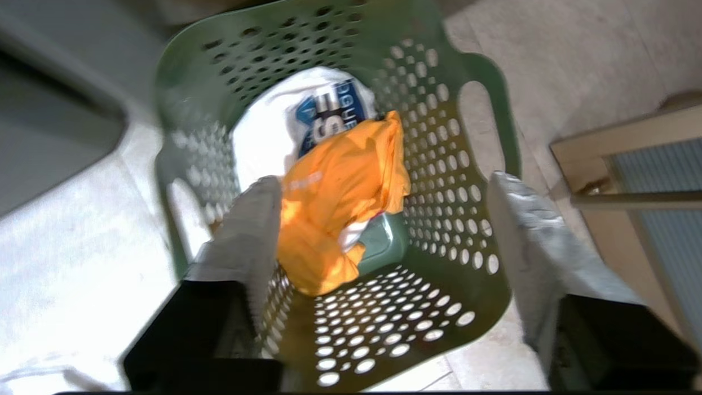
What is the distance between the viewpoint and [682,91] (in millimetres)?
770

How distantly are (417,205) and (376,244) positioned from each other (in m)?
0.119

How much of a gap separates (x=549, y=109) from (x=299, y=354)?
2.145 ft

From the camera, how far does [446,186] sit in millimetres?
461

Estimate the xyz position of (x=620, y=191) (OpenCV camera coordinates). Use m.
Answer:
(0.434, -0.009, 0.581)

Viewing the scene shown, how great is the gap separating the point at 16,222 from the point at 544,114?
95.0 centimetres

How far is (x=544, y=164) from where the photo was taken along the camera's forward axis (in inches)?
27.95

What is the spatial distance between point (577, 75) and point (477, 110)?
0.760 feet

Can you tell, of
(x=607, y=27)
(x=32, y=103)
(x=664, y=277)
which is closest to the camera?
(x=32, y=103)

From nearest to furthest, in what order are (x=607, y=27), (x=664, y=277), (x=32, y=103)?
(x=32, y=103) < (x=664, y=277) < (x=607, y=27)

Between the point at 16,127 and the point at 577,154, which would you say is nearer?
the point at 16,127

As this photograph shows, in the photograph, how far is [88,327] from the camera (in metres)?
0.594

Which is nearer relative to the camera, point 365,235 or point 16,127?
point 16,127

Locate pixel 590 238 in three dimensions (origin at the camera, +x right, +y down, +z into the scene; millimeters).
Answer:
(461, 79, 698)

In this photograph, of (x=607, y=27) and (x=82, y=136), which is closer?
(x=82, y=136)

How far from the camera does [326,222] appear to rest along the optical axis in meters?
0.522

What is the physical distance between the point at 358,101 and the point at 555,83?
45.3 cm

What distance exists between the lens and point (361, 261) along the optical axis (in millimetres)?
639

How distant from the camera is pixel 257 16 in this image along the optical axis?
0.353 m

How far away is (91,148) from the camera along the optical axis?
54.2 centimetres

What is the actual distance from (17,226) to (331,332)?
21.45 inches

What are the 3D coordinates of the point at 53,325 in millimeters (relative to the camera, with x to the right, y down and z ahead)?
(-478, 207, 588)

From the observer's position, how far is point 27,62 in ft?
1.115
